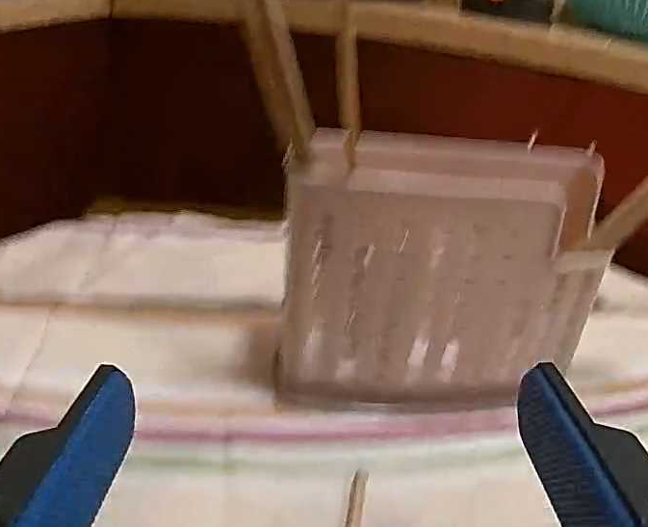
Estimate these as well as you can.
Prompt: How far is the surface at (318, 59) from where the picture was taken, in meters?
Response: 0.77 m or so.

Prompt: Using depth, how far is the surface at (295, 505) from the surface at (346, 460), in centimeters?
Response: My estimate is 4 cm.

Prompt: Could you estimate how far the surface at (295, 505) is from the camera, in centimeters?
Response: Roughly 28 cm.

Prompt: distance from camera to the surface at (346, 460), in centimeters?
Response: Approximately 31 cm.

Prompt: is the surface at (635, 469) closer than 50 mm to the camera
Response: no

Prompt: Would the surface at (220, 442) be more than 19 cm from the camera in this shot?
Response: yes

